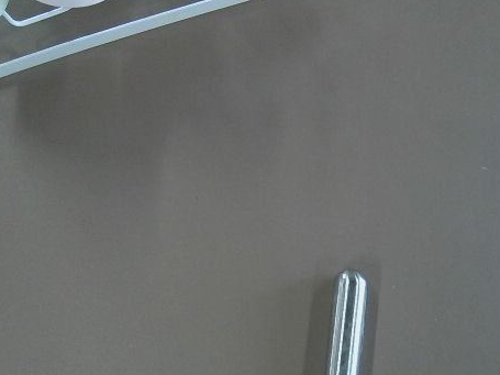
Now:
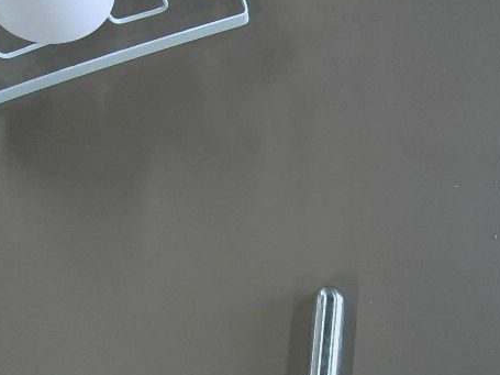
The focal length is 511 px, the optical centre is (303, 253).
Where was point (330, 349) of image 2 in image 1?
[351, 334]
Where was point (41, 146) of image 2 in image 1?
[54, 119]
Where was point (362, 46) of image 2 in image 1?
[389, 20]
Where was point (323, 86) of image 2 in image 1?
[348, 61]
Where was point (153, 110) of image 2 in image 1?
[171, 83]
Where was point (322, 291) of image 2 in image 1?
[344, 274]
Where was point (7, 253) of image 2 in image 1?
[19, 229]
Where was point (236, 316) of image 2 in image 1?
[255, 298]
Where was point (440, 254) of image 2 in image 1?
[466, 238]
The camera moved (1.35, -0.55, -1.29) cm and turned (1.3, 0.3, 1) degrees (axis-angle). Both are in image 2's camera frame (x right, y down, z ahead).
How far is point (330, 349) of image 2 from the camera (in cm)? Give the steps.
Match in image 1: (351, 334)
Lens distortion: small
Without the rotation = (351, 334) rotated by (-1.3, -0.3, -1) degrees = (350, 345)
Shift in x = 350 − 330 = 20 px
Pixels from centre = 350 − 303 = 47 px
Depth = (focal length × move right − pixels from centre × move ahead) / shift = (511 × 1.35 − 47 × (-1.29)) / 20 = (689.85 − (-60.63)) / 20 = 750.48 / 20 = 37.5 cm
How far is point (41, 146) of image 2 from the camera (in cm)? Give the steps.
Match in image 1: (54, 119)
Lens distortion: small
Without the rotation = (54, 119) rotated by (-1.3, -0.3, -1) degrees = (50, 135)
Shift in y = 135 − 146 = -11 px
Pixels from centre = 135 − 253 = -118 px
Depth = (focal length × move down − pixels from centre × move ahead) / shift = (511 × (-0.55) − (-118) × (-1.29)) / (-11) = (-281.05 − 152.22) / (-11) = -433.27 / (-11) = 39.4 cm
